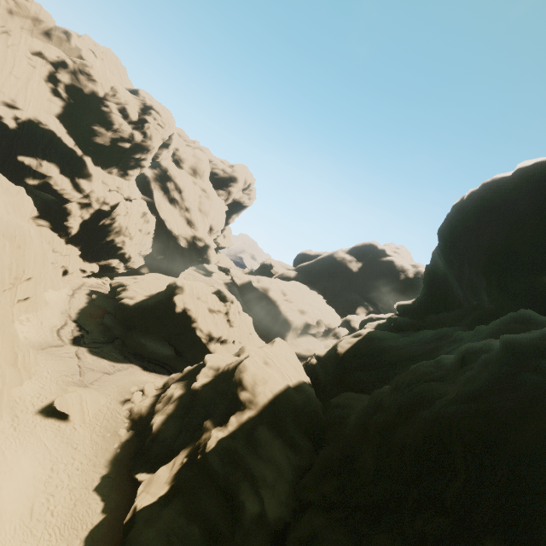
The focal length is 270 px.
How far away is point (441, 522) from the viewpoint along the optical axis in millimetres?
10445

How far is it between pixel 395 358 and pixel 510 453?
839 inches

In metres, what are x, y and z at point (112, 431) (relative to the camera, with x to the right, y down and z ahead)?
(-14.46, 14.23, 24.55)

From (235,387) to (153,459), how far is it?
8.02 meters

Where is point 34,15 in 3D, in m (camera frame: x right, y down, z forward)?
(-40.78, -43.99, 46.69)

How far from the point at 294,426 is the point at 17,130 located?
2288 inches

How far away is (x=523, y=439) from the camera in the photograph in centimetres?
948

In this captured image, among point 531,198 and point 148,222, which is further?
point 148,222

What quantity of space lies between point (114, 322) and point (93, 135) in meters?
34.7

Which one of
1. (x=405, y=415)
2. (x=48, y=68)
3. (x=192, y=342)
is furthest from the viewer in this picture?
(x=48, y=68)

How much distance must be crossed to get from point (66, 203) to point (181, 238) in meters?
29.0

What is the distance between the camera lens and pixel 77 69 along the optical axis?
49.6m

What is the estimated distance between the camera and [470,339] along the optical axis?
24.2 metres

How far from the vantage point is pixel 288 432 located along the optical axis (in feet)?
74.4

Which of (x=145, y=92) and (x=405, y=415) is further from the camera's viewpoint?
(x=145, y=92)

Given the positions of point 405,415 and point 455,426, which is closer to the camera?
point 455,426

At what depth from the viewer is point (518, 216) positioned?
1129 inches

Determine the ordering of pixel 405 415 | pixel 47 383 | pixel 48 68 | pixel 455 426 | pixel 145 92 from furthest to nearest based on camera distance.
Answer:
1. pixel 145 92
2. pixel 48 68
3. pixel 47 383
4. pixel 405 415
5. pixel 455 426

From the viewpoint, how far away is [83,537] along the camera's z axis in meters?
16.8

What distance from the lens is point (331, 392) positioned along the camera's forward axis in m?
31.3

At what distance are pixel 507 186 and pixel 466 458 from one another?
33451 millimetres

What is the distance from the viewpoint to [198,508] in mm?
16969

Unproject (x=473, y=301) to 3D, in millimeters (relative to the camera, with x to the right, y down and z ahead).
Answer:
(25666, 3651, 34875)
